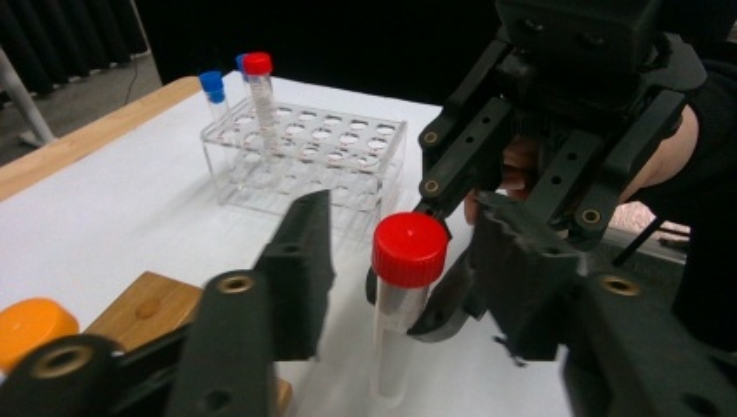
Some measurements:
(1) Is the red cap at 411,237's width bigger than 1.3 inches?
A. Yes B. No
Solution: B. No
